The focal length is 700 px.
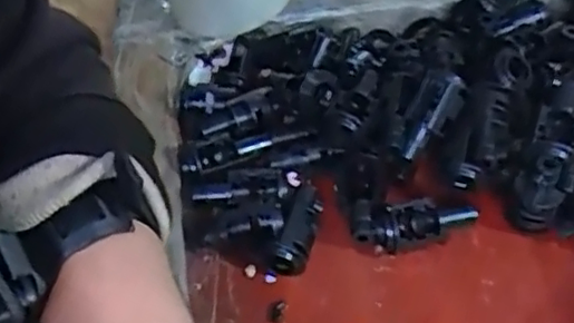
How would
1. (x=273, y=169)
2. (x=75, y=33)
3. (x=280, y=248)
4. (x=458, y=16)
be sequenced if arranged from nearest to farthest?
(x=75, y=33), (x=280, y=248), (x=273, y=169), (x=458, y=16)

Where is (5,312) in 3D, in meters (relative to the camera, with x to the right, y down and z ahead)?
(-0.101, 0.054, 0.250)

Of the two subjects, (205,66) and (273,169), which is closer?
(273,169)

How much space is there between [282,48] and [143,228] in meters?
0.227

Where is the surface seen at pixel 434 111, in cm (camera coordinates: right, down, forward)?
(8.5, -2.9, 40.4)

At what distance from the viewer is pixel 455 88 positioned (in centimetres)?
39.6

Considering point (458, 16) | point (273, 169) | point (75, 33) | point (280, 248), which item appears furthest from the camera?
point (458, 16)

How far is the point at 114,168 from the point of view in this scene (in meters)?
0.275

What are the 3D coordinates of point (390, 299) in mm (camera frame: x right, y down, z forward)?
(54, 71, 363)

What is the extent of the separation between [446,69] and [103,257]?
239 millimetres

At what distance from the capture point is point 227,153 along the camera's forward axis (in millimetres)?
416

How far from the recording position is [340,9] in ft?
1.568

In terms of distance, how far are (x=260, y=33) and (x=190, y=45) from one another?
0.165ft

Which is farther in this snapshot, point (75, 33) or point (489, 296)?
point (489, 296)

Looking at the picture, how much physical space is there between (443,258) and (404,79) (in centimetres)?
10.9

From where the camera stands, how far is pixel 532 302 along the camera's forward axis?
36.3 centimetres

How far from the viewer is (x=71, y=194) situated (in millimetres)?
268

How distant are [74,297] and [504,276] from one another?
8.85 inches

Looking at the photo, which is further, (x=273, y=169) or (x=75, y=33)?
(x=273, y=169)

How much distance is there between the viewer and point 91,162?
0.272 metres

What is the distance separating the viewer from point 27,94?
0.278 meters

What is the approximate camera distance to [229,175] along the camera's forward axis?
39.8 cm

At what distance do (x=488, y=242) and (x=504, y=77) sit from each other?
0.097m
